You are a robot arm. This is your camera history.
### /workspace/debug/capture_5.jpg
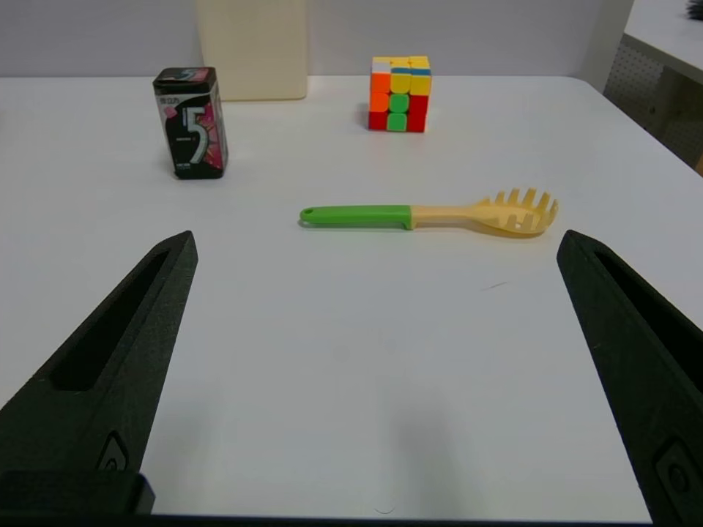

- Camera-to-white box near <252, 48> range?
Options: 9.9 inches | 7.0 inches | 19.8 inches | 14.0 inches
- 19.8 inches
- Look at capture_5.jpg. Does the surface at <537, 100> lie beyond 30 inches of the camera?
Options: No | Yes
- No
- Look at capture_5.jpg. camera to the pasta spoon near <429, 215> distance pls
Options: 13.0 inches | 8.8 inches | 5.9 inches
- 13.0 inches
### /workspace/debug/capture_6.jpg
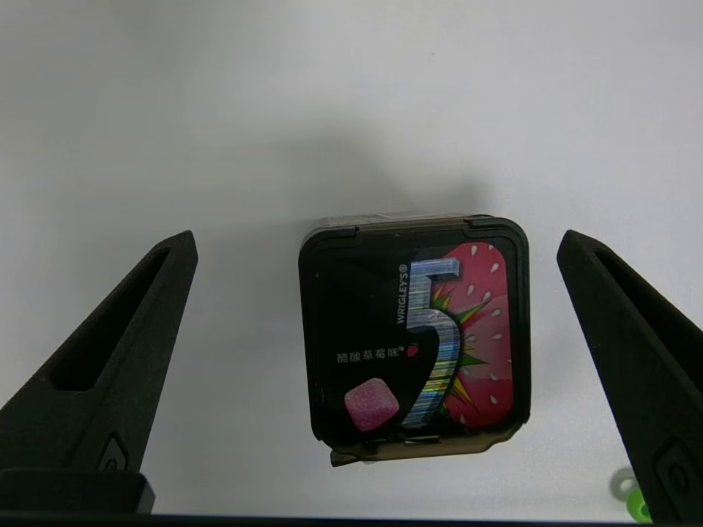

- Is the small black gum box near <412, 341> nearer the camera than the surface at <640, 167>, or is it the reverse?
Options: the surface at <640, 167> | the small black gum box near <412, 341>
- the small black gum box near <412, 341>
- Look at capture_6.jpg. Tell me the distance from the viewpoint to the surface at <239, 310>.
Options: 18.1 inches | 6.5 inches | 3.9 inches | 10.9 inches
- 6.5 inches
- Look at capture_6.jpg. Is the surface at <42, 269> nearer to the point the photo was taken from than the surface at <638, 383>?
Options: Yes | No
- No
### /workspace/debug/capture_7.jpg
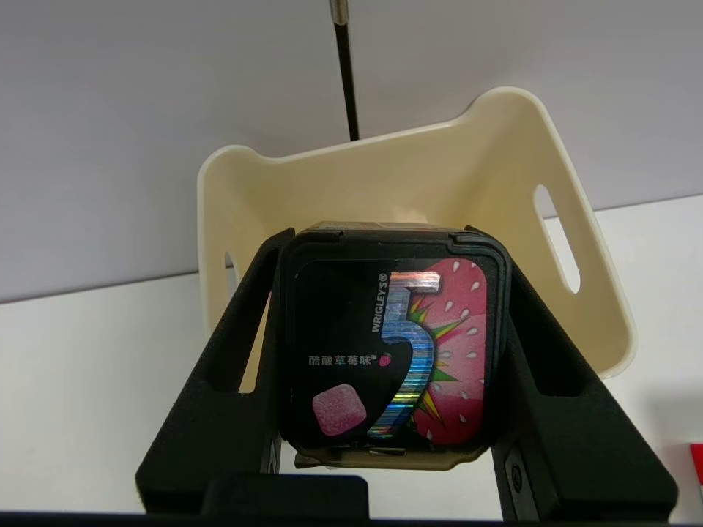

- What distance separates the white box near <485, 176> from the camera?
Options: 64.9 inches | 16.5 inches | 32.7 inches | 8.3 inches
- 8.3 inches
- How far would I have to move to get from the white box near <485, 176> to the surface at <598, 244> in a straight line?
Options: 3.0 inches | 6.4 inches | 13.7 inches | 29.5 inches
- 3.0 inches
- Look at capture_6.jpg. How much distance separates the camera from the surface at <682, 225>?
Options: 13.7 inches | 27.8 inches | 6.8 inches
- 6.8 inches
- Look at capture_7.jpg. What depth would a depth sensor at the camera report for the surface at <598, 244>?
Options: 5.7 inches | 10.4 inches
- 5.7 inches
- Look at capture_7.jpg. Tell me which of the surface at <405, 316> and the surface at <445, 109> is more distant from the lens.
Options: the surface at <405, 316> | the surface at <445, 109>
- the surface at <445, 109>
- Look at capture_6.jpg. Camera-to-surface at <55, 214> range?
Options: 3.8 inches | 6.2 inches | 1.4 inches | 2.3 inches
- 6.2 inches
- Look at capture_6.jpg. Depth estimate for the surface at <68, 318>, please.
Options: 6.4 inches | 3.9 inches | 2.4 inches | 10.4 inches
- 6.4 inches
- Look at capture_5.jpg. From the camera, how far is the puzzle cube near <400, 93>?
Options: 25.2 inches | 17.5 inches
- 17.5 inches
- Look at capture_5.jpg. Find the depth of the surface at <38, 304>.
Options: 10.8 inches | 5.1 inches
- 10.8 inches
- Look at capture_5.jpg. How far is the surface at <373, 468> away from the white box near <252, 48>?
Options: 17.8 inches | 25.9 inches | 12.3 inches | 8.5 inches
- 17.8 inches
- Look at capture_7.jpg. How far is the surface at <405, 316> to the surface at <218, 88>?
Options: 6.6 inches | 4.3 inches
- 4.3 inches
